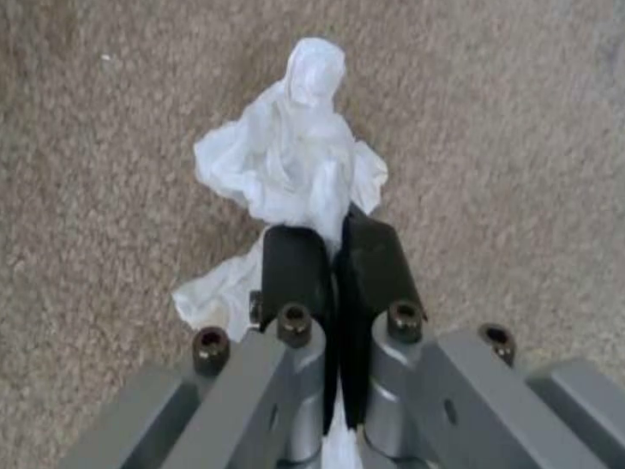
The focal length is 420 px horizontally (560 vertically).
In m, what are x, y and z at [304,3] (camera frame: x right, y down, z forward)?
(-0.003, -0.059, 0.138)

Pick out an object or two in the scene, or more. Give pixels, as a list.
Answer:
- white tissue [293, 158]

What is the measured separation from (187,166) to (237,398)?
7.4cm

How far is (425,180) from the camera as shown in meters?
0.148

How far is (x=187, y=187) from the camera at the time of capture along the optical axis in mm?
127

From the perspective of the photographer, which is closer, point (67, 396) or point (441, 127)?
point (67, 396)

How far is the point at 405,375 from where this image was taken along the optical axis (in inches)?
3.44

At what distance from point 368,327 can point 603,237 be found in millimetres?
124

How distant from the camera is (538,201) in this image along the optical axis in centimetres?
16.1

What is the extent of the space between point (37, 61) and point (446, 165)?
13.4 cm

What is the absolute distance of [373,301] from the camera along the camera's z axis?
9.7cm

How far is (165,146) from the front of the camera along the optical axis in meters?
0.126

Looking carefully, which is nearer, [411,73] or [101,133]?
[101,133]

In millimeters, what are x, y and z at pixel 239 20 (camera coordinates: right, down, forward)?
(-24, -52, 132)

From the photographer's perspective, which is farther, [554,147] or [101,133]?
[554,147]

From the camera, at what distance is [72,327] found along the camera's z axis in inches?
4.59

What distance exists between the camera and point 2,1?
113 millimetres

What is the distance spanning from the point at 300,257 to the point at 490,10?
0.108 m
